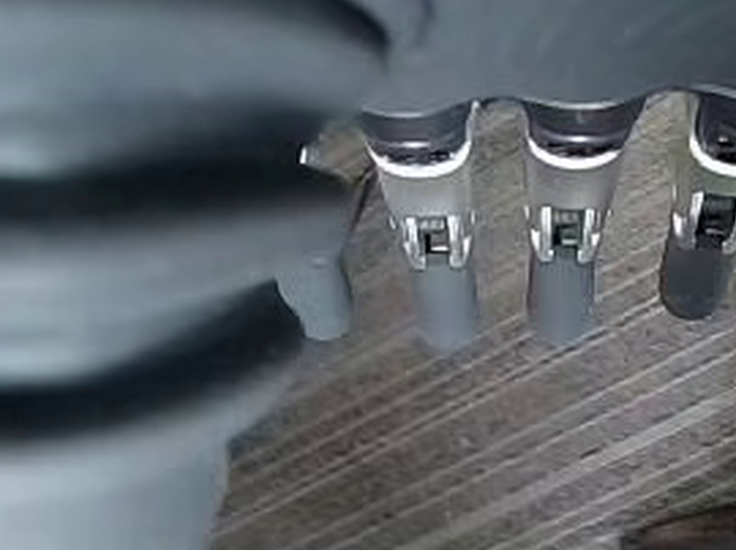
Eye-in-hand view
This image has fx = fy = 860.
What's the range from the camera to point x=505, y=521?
Estimated at 61.4 centimeters.
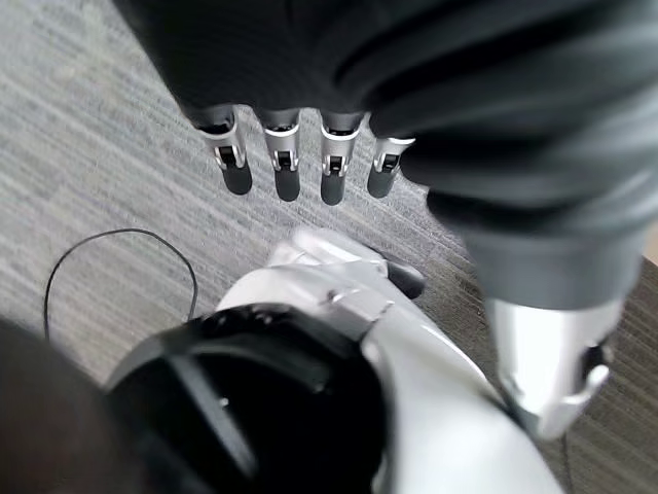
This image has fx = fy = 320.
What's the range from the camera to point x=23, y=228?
Estimated at 64.6 centimeters.
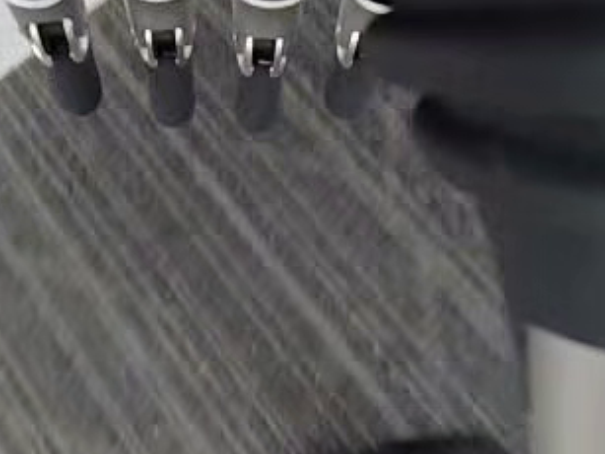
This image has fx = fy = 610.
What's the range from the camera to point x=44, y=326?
Estimated at 54.7 centimeters.
